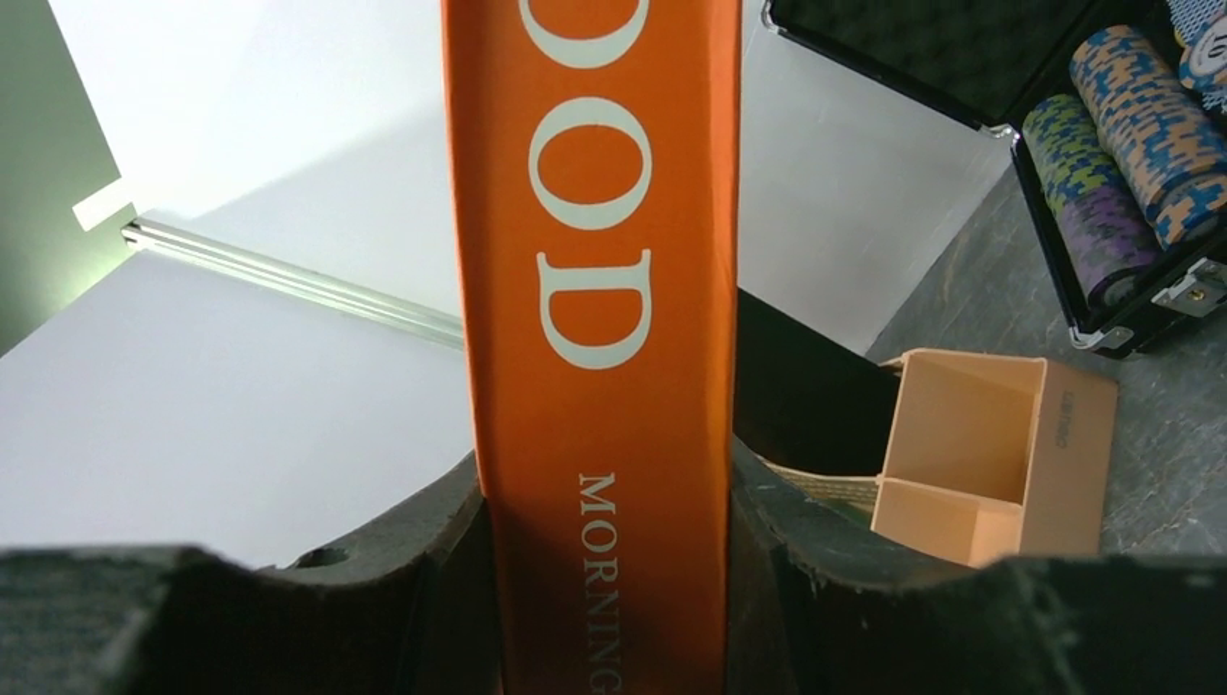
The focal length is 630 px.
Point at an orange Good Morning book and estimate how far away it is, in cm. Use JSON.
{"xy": [593, 86], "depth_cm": 7.9}
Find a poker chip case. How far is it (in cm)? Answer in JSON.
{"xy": [973, 54], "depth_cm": 44.5}
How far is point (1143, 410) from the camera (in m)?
0.318
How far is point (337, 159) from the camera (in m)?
0.701
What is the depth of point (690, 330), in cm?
8.7
